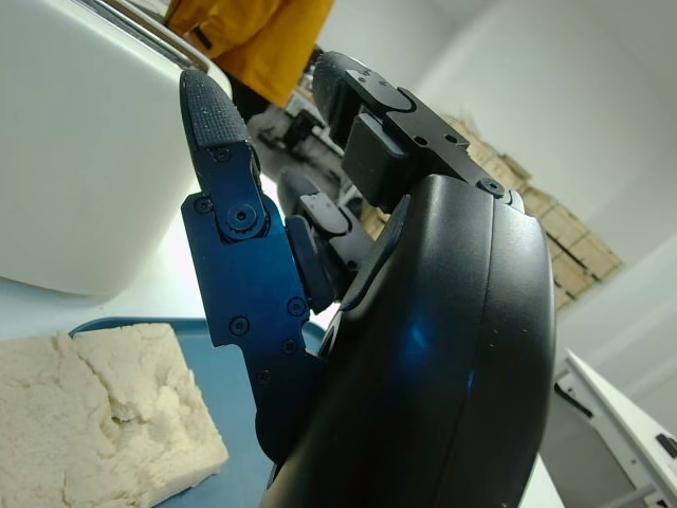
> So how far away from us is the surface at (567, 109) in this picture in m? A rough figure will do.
3.2 metres
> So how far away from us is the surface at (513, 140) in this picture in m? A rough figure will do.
3.4 metres
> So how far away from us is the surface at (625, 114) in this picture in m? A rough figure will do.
3.1 metres
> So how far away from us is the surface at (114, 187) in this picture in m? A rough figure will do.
0.2 metres
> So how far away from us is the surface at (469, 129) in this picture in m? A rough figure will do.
3.5 metres
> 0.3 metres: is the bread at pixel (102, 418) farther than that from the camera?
no
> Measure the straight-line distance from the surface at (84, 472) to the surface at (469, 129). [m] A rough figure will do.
4.0 metres
